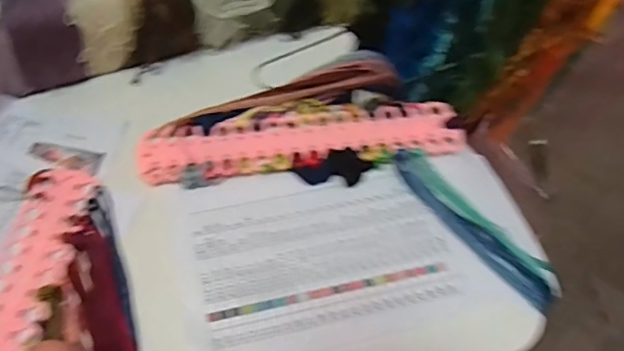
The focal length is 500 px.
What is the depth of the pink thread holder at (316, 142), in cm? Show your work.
Edges: (136, 154), (453, 117)
Physical size ~ 29.6 cm
Apparent size = sqrt((453 - 136)**2 + (154 - 117)**2) = 319 px
Distance from the camera = focal length * physical size / apparent size = 500 * 29.6 / 319 = 46.4 cm
